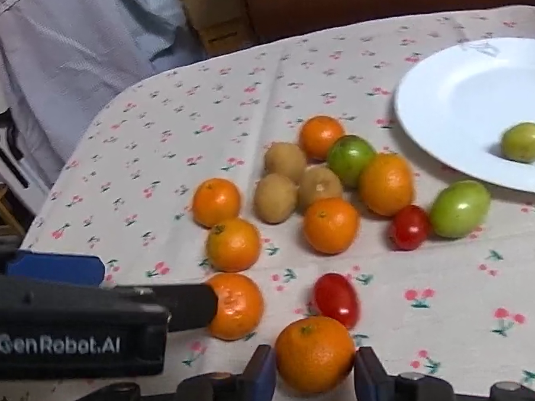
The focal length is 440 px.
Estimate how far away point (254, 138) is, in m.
0.337
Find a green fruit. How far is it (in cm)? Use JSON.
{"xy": [461, 206], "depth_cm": 21.3}
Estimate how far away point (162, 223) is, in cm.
29.6
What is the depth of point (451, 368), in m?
0.178
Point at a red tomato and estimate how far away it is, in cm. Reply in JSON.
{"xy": [333, 294], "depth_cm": 20.2}
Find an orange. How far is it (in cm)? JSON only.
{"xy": [313, 347], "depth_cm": 14.4}
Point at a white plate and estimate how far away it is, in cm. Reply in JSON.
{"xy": [458, 102], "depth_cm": 30.1}
